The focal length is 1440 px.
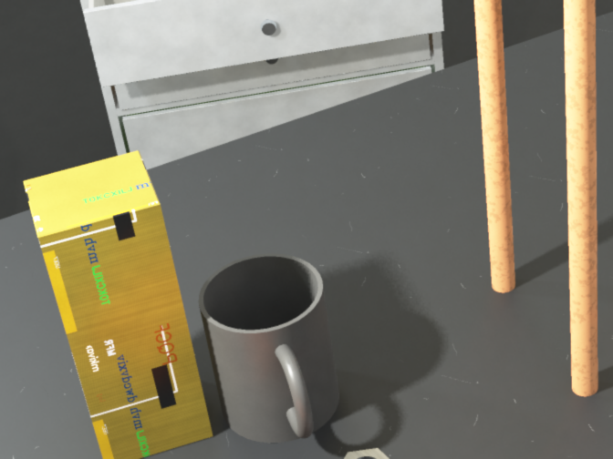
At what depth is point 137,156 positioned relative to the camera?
86.9cm

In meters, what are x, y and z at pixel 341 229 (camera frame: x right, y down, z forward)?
(0.027, 0.000, 1.101)

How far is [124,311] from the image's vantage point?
0.86 metres

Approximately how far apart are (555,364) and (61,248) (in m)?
0.34

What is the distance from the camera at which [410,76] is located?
9.198 feet

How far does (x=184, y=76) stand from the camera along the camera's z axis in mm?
2747

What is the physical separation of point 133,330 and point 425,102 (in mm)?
450

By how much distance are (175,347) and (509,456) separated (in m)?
0.22

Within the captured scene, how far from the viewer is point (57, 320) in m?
1.05

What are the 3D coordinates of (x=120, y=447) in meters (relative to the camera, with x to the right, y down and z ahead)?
(-0.118, 0.139, 0.918)

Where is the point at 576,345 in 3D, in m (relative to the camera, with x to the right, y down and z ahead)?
(0.168, 0.073, 0.901)

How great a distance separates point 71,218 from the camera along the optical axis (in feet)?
2.71

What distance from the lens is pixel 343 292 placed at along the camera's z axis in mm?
1039

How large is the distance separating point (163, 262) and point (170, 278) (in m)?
0.01

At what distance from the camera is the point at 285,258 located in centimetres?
92.7

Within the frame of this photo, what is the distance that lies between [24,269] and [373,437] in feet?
1.11

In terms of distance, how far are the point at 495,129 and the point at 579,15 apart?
0.18m

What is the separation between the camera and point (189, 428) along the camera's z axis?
0.93 m
